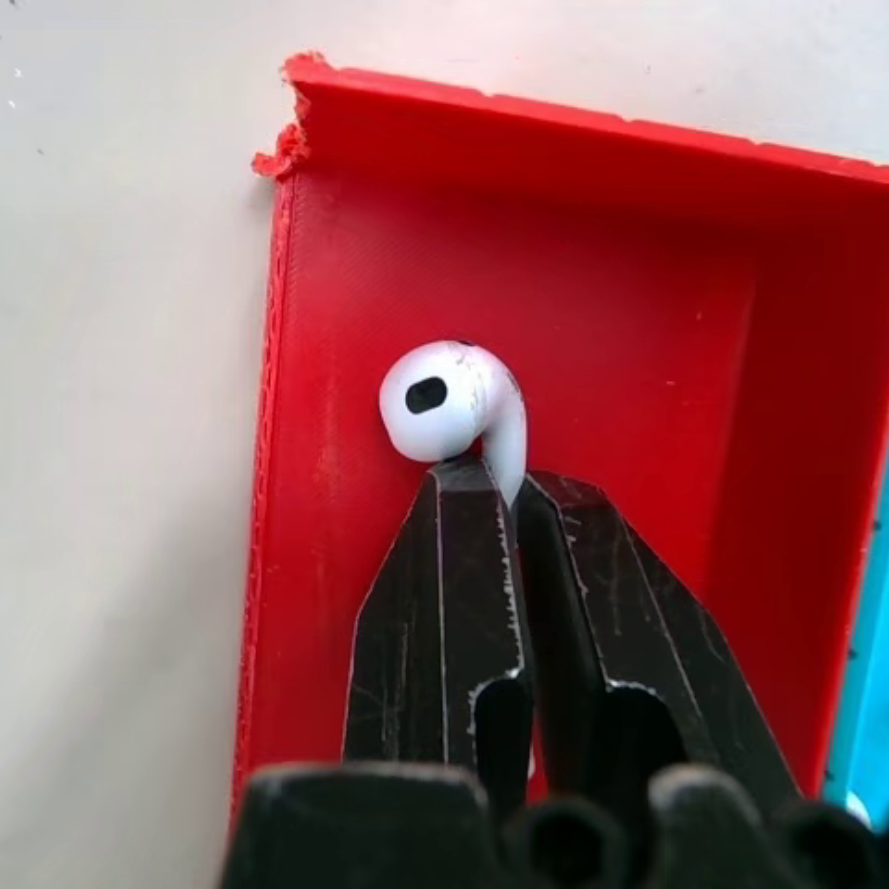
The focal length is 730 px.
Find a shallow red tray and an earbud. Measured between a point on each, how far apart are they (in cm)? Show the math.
Shallow red tray: at (691, 297), depth: about 10.8 cm
Earbud: at (449, 393), depth: about 9.3 cm
Gap in the image plane: about 3.9 cm
Depth gap = 10.8 - 9.3 = 1.5 cm
Straight-line distance = sqrt(gap in the image plane^2 + depth gap^2) = sqrt(3.9^2 + 1.5^2) = 4.2 cm
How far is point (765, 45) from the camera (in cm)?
10.5
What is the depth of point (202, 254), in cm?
9.7
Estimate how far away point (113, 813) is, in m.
0.11
